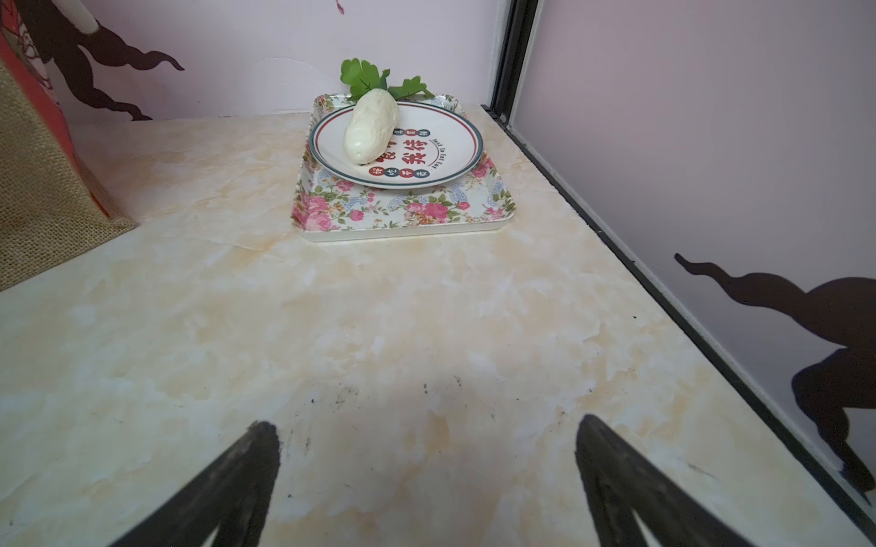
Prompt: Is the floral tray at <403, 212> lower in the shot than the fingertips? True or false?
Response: false

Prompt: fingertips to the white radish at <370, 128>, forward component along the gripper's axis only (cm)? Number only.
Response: 29.2

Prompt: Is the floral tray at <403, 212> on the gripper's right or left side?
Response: left

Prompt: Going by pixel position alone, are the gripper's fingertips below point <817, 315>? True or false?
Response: true

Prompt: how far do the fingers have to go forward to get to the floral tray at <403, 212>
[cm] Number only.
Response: 24.0

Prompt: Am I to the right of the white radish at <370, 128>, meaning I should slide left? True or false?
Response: true

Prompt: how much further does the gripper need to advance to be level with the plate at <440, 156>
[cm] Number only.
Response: 33.0

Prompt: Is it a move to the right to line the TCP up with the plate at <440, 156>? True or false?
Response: true

